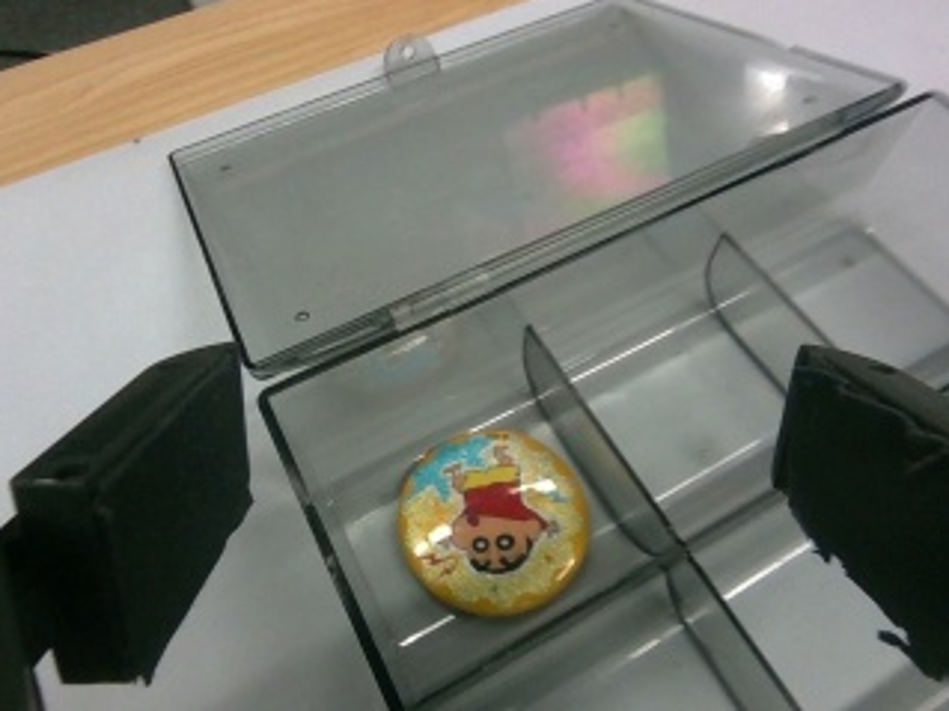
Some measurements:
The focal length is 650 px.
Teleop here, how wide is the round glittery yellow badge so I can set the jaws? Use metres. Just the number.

0.043

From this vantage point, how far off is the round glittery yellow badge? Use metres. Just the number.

0.150

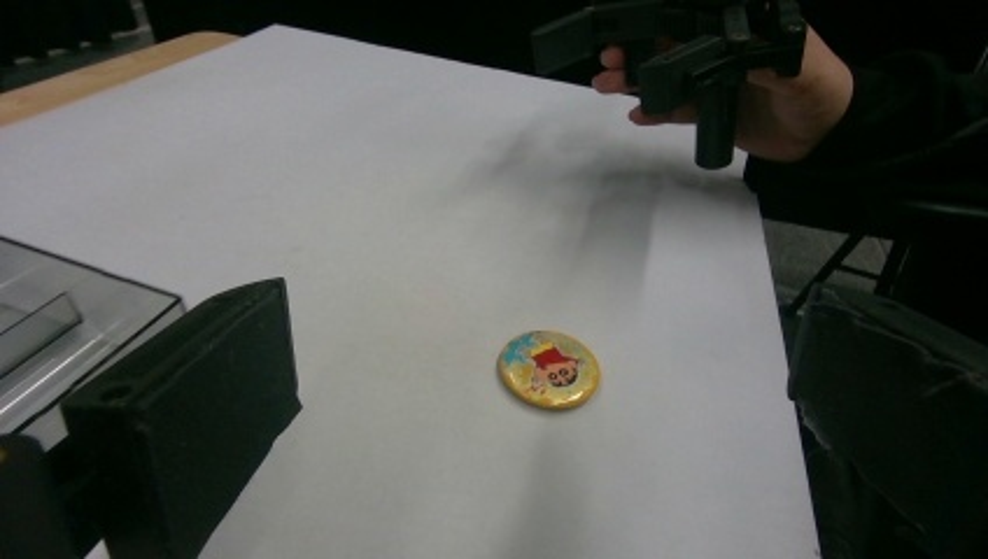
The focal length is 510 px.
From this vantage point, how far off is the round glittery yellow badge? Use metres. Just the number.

0.221

